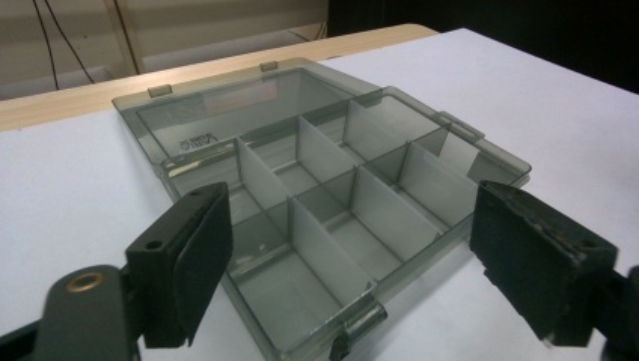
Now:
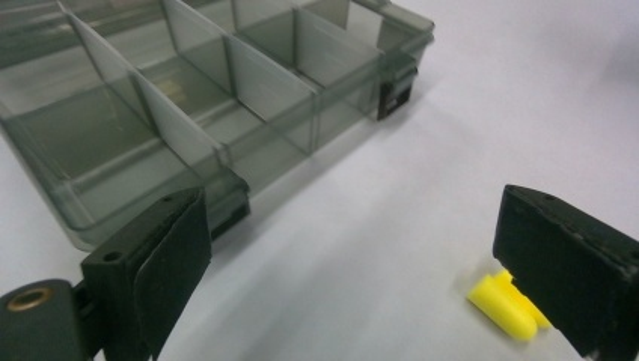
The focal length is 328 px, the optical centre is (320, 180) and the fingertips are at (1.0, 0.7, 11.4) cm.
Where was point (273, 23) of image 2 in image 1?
[392, 153]
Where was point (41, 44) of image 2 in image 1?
[210, 157]
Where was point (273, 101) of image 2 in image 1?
[390, 224]
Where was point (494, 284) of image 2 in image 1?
out of view
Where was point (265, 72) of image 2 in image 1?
[389, 202]
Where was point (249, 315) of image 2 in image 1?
out of view
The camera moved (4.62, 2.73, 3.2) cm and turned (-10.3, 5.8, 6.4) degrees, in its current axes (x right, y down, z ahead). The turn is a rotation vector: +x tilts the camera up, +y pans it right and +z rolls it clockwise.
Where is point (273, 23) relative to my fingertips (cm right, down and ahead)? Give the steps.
Same point in image 1: (392, 153)
Lens distortion: small
Corrected for the turn = (392, 153) rotated by (10.3, -5.8, -6.4) degrees = (353, 87)
Parallax in x = 353 - 273 = 80 px
Pixels from centre = 353 - 320 = 33 px
Depth = (focal length * move right - pixels from centre * move ahead) / parallax = (328 * 4.62 - 33 * 3.2) / 80 = (1515.36 - 105.6) / 80 = 1409.76 / 80 = 17.6 cm
Right of the camera = (x - centre x) * depth / focal length = (273 - 320) * 17.6 / 328 = -2.5 cm
Down from the camera = (y - centre y) * depth / focal length = (23 - 180) * 17.6 / 328 = -8.4 cm
From the fingertips = (right, down, depth) - fingertips = (-2.5, -8.4, 17.6) - (1.0, 0.7, 11.4) = (-3.5, -9.1, 6.2) cm
Is that point where the fingertips would close? no
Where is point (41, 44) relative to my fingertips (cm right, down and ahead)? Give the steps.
Same point in image 1: (210, 157)
Lens distortion: small
Corrected for the turn = (210, 157) rotated by (10.3, -5.8, -6.4) degrees = (163, 110)
Parallax in x = 163 - 41 = 122 px
Pixels from centre = 163 - 320 = -157 px
Depth = (focal length * move right - pixels from centre * move ahead) / parallax = (328 * 4.62 - (-157) * 3.2) / 122 = (1515.36 - (-502.4)) / 122 = 2017.76 / 122 = 16.5 cm
Right of the camera = (x - centre x) * depth / focal length = (41 - 320) * 16.5 / 328 = -14.0 cm
Down from the camera = (y - centre y) * depth / focal length = (44 - 180) * 16.5 / 328 = -6.8 cm
From the fingertips = (right, down, depth) - fingertips = (-14.0, -6.8, 16.5) - (1.0, 0.7, 11.4) = (-15.0, -7.5, 5.1) cm
Is that point where the fingertips would close? no
